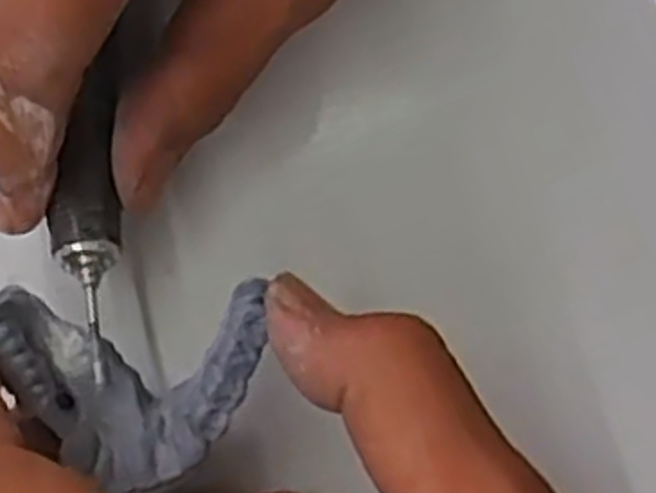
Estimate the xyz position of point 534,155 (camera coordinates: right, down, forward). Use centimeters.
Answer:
(5.3, -2.4, 29.9)

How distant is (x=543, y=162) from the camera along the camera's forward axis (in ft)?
0.986

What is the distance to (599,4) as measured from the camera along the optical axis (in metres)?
0.306

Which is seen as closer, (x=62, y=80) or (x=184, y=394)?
(x=62, y=80)

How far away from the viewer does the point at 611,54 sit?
1.008 feet

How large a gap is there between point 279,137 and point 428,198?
41mm

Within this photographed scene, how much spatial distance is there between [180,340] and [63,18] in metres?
0.092

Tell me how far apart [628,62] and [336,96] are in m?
0.080

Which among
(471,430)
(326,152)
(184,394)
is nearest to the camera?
(471,430)

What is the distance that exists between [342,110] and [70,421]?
0.108 metres

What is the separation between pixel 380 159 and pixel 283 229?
0.031 m

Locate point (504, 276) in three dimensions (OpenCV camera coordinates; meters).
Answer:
(0.044, 0.008, 0.290)

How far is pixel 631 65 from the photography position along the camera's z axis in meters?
0.308

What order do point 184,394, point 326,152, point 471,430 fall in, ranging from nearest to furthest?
point 471,430 < point 184,394 < point 326,152

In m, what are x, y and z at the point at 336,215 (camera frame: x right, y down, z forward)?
(0.002, -0.008, 0.285)

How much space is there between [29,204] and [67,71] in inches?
1.47

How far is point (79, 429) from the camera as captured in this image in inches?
9.16

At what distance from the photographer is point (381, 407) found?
0.669 feet

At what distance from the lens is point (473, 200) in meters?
0.293

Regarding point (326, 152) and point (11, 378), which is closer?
point (11, 378)

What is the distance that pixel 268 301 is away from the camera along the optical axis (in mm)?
223

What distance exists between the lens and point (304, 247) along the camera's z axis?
282 millimetres
